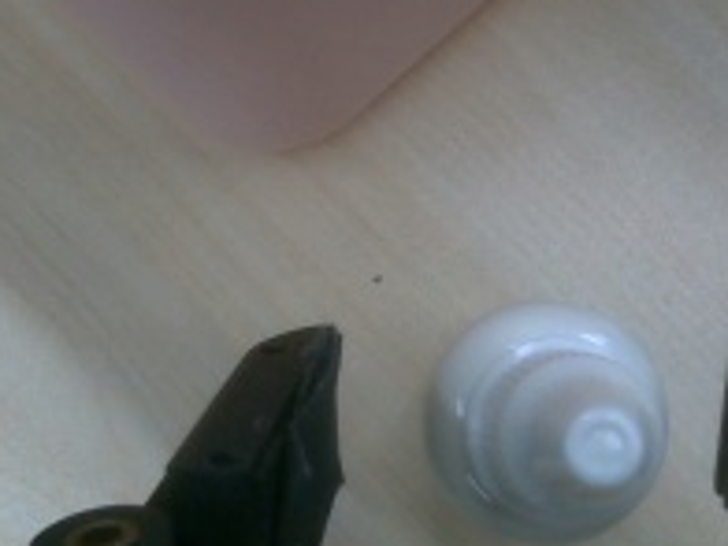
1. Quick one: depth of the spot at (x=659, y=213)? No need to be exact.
6 in.
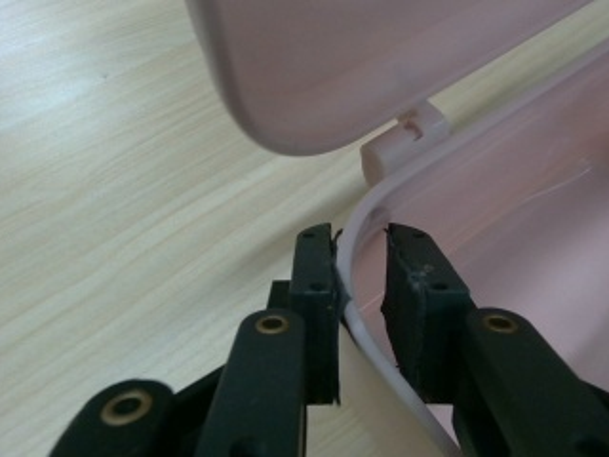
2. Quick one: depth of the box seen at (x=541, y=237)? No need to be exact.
8 in.
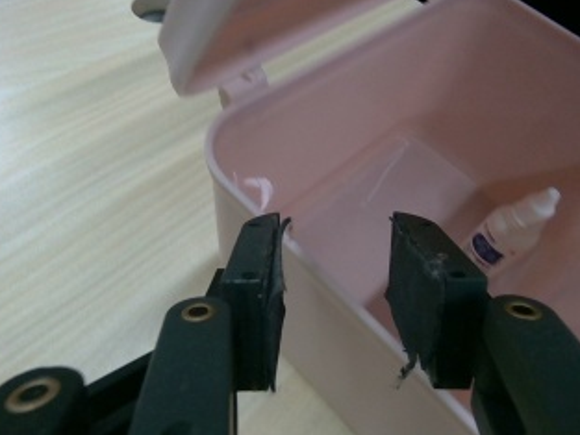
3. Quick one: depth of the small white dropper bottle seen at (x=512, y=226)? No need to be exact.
9 in.
